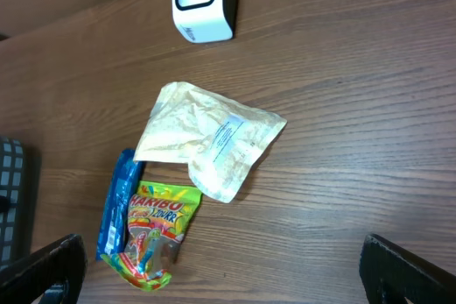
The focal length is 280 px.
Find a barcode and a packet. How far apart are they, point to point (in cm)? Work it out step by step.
Barcode: at (110, 243), depth: about 47.7 cm
Packet: at (164, 203), depth: about 43.7 cm
Difference across the image: about 12.6 cm
Depth difference = 47.7 - 43.7 = 4.0 cm
Straight-line distance = sqrt(difference across the image^2 + depth difference^2) = sqrt(12.6^2 + 4.0^2) = 13.2 cm
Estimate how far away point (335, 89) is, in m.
0.377
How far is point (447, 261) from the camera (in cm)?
29.6
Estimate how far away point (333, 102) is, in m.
0.375
